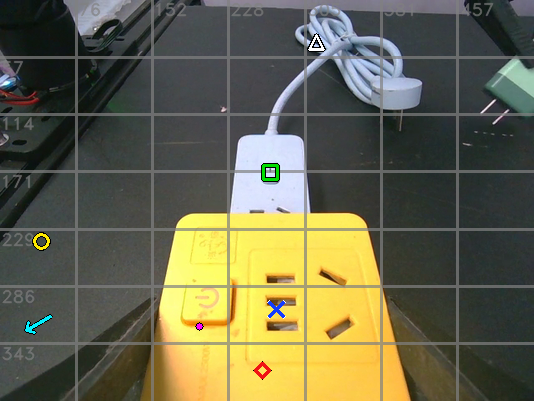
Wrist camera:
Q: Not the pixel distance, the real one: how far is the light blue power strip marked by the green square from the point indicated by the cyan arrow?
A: 15.1 centimeters.
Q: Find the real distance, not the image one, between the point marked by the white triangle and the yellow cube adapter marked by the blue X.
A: 36.3 centimeters.
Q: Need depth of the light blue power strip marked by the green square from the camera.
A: 19.0 centimeters.
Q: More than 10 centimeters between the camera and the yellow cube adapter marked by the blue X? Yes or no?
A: No.
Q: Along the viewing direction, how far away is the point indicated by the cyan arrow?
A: 16.4 centimeters.
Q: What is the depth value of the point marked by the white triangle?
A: 37.1 centimeters.
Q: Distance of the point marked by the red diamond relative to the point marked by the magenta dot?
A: 1.8 centimeters.
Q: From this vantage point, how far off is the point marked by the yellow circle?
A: 20.0 centimeters.
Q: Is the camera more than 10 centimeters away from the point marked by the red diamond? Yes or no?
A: No.
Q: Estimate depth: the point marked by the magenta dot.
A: 7.8 centimeters.
